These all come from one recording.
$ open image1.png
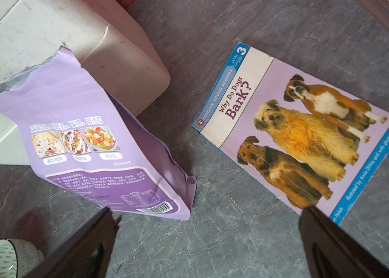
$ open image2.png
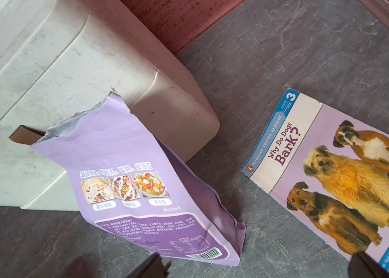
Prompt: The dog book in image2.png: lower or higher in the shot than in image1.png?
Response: lower

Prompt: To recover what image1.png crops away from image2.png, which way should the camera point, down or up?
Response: up

